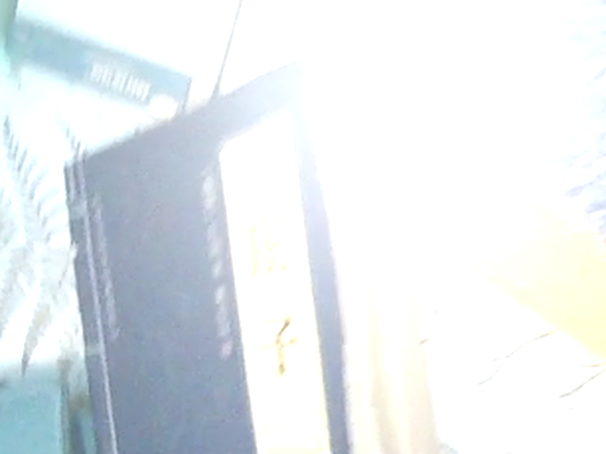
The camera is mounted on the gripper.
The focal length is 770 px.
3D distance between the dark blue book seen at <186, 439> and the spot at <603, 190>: 5.9 inches
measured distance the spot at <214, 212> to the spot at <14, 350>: 5.3 inches
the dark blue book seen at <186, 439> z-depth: 9.9 inches
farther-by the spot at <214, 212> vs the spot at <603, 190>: 2.3 inches
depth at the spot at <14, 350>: 12.9 inches
